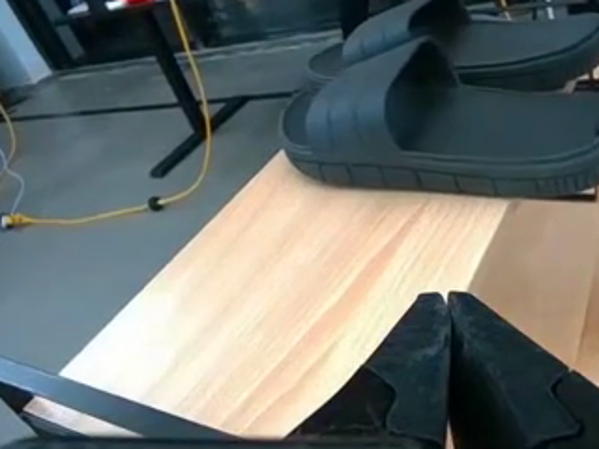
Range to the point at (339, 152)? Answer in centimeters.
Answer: 37.9 cm
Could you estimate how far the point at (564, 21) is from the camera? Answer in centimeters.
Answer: 41.8 cm
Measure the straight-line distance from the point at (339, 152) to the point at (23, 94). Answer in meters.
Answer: 5.321 m
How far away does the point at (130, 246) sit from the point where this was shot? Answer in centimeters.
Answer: 257.9 cm
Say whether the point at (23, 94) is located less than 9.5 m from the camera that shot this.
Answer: yes
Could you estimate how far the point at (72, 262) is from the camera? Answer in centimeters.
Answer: 263.2 cm
